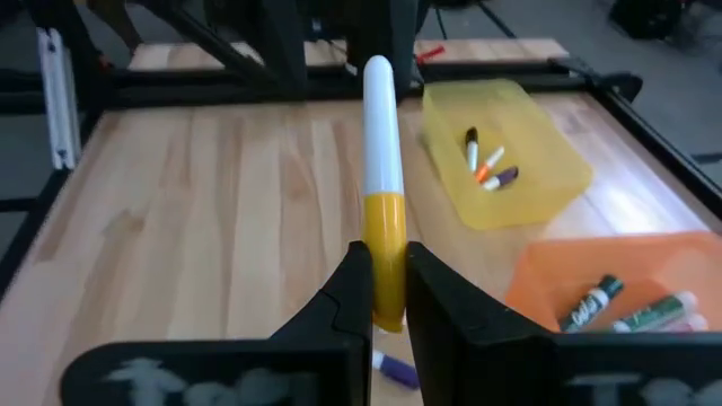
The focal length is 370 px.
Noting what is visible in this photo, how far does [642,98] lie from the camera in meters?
2.29

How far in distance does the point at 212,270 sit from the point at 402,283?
282 millimetres

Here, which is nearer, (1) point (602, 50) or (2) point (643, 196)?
(2) point (643, 196)

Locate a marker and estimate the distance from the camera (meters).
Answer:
(379, 134), 0.111 meters

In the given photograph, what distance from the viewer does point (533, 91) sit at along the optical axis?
1.879ft

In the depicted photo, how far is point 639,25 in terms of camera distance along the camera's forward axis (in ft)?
9.47

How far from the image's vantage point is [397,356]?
0.964 ft

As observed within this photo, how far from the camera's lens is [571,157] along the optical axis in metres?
0.38

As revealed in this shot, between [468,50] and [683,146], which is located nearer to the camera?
[468,50]

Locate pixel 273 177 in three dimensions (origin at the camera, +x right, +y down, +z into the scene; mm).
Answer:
(-97, -27, 422)

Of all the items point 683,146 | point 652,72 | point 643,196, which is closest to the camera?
point 643,196

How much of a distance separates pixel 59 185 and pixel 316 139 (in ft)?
0.95

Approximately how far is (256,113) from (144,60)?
0.789 feet

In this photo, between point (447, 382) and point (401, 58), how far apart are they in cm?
10.4

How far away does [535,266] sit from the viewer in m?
0.31

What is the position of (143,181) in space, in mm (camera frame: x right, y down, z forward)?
(-238, -23, 406)

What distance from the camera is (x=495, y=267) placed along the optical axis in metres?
0.36

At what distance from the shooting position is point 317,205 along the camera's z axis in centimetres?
39.6
